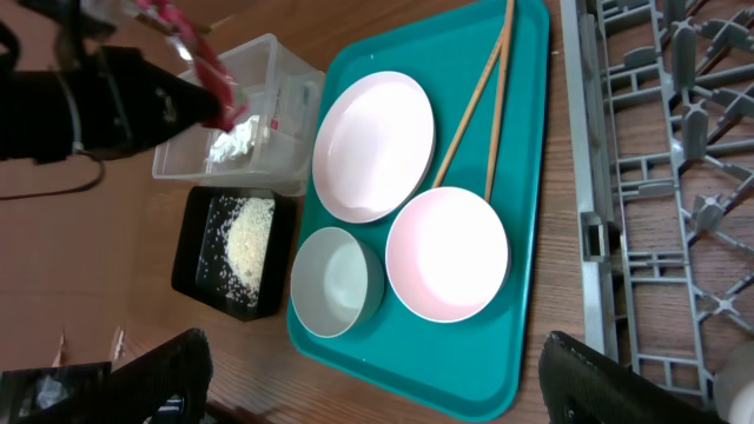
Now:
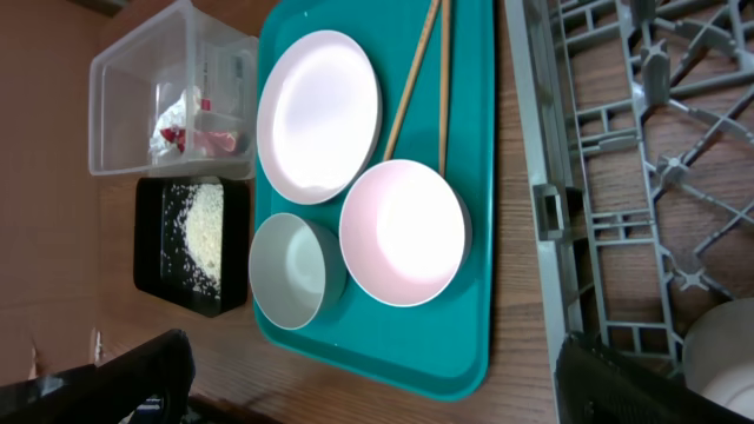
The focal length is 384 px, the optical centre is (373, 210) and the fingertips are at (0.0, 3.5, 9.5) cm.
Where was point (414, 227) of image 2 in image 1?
[455, 251]
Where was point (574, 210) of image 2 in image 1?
[612, 246]
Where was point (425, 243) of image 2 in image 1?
[466, 266]
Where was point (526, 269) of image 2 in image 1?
[560, 300]
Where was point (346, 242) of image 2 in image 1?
[392, 258]
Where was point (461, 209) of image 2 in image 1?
[505, 235]
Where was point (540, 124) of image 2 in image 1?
[590, 161]
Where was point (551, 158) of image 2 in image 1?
[598, 192]
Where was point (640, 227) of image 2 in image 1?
[674, 268]
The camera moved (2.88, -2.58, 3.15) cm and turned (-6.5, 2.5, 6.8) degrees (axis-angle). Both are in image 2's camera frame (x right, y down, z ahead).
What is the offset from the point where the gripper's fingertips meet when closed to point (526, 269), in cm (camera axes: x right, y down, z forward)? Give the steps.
Same point in image 1: (560, 300)
Lens distortion: small
Corrected for the turn = (560, 300) rotated by (6.5, -2.5, -6.8) degrees = (543, 233)
Disparity in y = 233 − 269 = -36 px
Pixels from centre = 233 − 210 = 23 px
Depth = (focal length × move down − pixels from centre × move ahead) ÷ disparity = (384 × (-2.58) − 23 × 3.15) ÷ (-36) = (-990.72 − 72.45) ÷ (-36) = -1063.17 ÷ (-36) = 29.5 cm
Right of the camera = (x − centre x) × depth ÷ focal length = (526 − 373) × 29.5 ÷ 384 = 11.8 cm
Down from the camera = (y − centre y) × depth ÷ focal length = (269 − 210) × 29.5 ÷ 384 = 4.5 cm
Offset = (right, down, depth) − fingertips = (11.8, 4.5, 29.5) − (0.0, 3.5, 9.5) = (11.8, 1.0, 20.0) cm
Between the fingers? no
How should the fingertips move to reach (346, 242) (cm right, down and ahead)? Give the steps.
Same point in image 1: (392, 258)
Lens distortion: small
Corrected for the turn = (392, 258) rotated by (6.5, -2.5, -6.8) degrees = (378, 213)
Disparity in x = 378 − 346 = 32 px
Pixels from centre = 378 − 373 = 5 px
Depth = (focal length × move right − pixels from centre × move ahead) ÷ disparity = (384 × 2.88 − 5 × 3.15) ÷ 32 = (1105.92 − 15.75) ÷ 32 = 1090.17 ÷ 32 = 34.1 cm
Right of the camera = (x − centre x) × depth ÷ focal length = (346 − 373) × 34.1 ÷ 384 = -2.4 cm
Down from the camera = (y − centre y) × depth ÷ focal length = (242 − 210) × 34.1 ÷ 384 = 2.8 cm
Offset = (right, down, depth) − fingertips = (-2.4, 2.8, 34.1) − (0.0, 3.5, 9.5) = (-2.4, -0.7, 24.6) cm
Between the fingers? no
